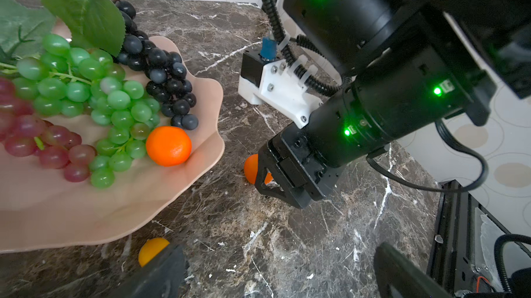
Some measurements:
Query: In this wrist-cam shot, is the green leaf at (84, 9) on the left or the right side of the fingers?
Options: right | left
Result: left
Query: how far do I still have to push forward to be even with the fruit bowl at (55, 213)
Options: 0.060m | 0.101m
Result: 0.060m
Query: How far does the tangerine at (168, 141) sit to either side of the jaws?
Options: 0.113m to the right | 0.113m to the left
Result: 0.113m to the left
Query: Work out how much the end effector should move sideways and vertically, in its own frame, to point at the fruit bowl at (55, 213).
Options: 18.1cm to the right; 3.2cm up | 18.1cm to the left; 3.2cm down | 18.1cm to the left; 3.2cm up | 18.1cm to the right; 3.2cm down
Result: 18.1cm to the left; 3.2cm down
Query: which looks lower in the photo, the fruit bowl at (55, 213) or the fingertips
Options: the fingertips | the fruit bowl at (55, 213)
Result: the fingertips
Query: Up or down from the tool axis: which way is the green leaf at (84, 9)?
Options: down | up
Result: up
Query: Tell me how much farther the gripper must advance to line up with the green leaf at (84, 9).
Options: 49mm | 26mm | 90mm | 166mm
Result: 166mm
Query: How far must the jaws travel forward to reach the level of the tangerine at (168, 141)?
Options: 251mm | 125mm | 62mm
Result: 125mm
